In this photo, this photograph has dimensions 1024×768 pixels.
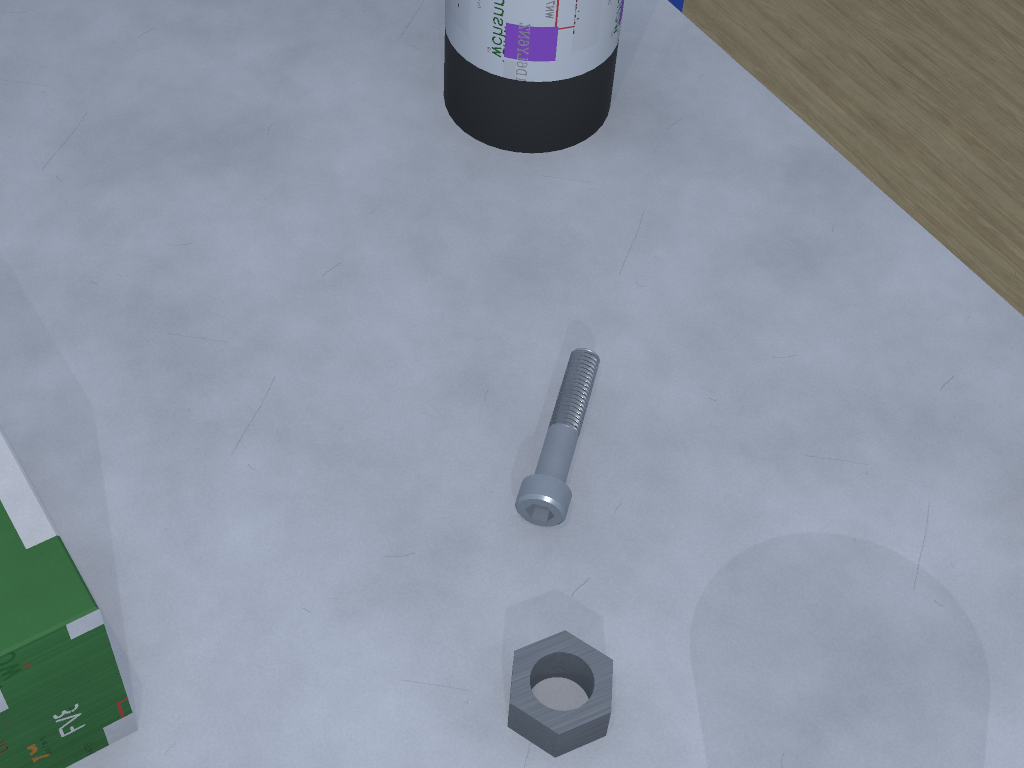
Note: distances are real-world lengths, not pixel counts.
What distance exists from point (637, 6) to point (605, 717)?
38.7cm

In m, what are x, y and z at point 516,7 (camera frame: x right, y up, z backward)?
(0.002, 0.150, -0.598)

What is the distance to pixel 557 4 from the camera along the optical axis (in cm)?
59.6

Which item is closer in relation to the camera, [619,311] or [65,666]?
[65,666]

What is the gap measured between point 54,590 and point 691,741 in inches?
8.09

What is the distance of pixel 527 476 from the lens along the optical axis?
0.529 metres

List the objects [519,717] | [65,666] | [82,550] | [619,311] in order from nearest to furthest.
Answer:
[65,666] < [519,717] < [82,550] < [619,311]

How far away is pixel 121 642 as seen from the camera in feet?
1.629

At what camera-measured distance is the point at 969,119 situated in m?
2.134

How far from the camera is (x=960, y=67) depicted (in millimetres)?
2207

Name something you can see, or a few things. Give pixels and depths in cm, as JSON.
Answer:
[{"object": "bolt", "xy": [559, 445], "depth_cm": 53.8}]

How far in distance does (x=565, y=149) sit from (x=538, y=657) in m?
0.262

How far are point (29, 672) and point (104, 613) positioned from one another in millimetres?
83

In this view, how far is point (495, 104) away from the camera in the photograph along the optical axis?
0.640 m

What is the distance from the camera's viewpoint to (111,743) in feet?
1.552

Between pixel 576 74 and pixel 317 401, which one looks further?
pixel 576 74

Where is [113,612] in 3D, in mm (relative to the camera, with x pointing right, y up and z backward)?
(-134, -77, -504)

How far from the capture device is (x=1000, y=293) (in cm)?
192.1
